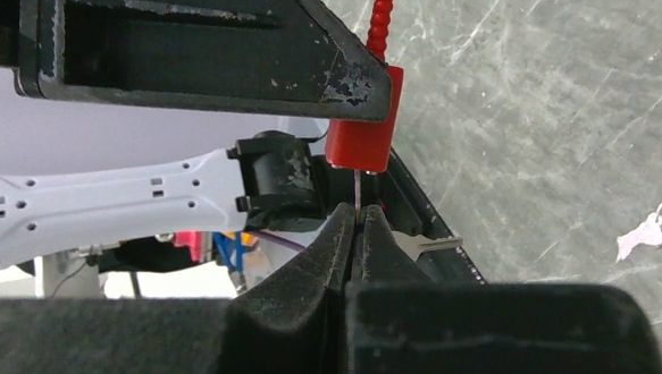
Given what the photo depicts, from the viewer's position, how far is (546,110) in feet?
1.00

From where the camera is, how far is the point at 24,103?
0.67 metres

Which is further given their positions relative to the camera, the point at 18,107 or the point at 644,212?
the point at 18,107

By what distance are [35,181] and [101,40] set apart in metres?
0.31

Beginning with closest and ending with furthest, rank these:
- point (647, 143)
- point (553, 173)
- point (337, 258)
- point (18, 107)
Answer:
1. point (337, 258)
2. point (647, 143)
3. point (553, 173)
4. point (18, 107)

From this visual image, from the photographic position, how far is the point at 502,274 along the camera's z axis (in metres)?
0.36

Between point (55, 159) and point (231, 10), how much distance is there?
2.333ft

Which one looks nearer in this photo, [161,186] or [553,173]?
[553,173]

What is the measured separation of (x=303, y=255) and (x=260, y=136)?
36.4cm

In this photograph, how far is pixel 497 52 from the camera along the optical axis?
33.9cm

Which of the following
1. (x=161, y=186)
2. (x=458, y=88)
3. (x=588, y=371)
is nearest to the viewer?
(x=588, y=371)

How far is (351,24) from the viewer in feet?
1.78

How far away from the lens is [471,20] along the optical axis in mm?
359

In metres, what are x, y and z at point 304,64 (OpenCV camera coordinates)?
(-0.007, -0.032, 0.128)

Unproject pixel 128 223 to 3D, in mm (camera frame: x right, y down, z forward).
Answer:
(-157, 28, 405)

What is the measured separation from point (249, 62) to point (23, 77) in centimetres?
5.1

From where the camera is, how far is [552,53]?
0.963ft

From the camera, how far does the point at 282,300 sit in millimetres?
77

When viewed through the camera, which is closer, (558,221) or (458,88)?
(558,221)

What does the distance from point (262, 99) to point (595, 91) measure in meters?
0.22

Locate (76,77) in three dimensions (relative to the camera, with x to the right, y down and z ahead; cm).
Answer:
(-6.0, -2.6, 12.0)

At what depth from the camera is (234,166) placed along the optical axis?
0.43 m

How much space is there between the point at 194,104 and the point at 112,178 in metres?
0.31
